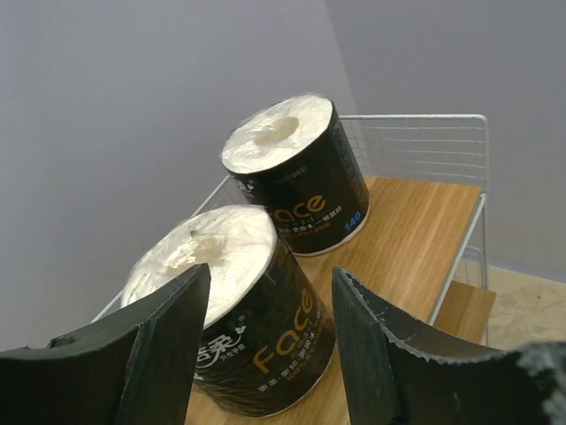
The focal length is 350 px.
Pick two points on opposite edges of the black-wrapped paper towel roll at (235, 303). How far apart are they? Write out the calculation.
Physical size ≈ 13.5 cm
Edges: (170, 233), (313, 386)
Size in pixels = √((313 − 170)² + (386 − 233)²) = 209 px
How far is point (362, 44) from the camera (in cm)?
49.8
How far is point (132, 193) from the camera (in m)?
0.346
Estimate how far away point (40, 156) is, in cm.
28.4
